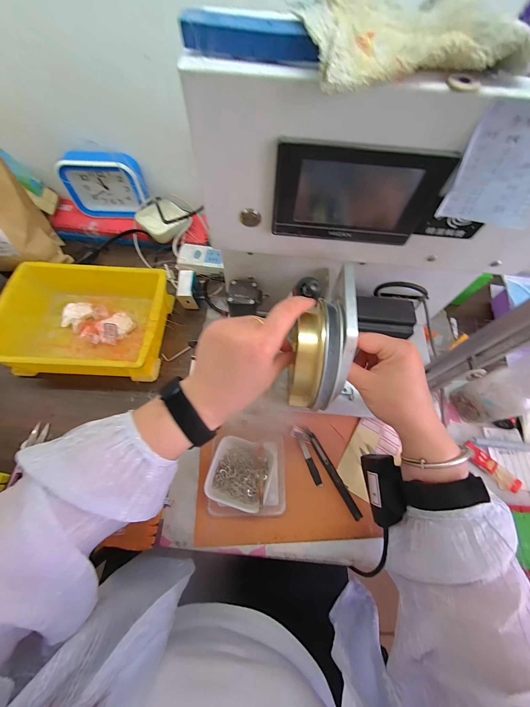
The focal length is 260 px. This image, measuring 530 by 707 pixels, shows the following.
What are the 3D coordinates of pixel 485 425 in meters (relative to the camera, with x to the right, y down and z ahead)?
(0.349, 0.114, 0.419)

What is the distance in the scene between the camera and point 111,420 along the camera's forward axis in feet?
0.787

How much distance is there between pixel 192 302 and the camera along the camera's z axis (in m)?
0.483

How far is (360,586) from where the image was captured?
0.474 metres

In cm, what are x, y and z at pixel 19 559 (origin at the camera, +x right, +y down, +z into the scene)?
(-17.3, 14.5, 18.7)

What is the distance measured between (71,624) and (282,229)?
38.5cm

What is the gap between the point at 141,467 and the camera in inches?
8.91

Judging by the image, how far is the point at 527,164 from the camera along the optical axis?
0.195 metres

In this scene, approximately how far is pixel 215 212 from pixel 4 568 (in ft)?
1.067

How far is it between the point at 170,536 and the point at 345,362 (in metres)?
0.321

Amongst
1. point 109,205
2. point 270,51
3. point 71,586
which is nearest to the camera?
point 270,51

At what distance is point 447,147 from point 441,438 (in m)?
0.240

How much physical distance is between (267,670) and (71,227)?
0.762 metres

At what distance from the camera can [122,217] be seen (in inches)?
21.26

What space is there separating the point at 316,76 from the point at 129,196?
0.503m

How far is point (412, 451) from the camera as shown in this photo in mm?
254

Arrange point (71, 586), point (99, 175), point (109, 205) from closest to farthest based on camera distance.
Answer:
point (71, 586) < point (99, 175) < point (109, 205)

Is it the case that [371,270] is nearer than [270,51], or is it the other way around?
[270,51]

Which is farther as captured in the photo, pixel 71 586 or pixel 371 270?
pixel 371 270

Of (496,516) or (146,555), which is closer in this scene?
(496,516)

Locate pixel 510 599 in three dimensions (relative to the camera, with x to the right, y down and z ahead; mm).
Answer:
(191, 191, 206)

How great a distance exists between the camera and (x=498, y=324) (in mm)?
271

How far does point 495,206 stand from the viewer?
0.216 meters
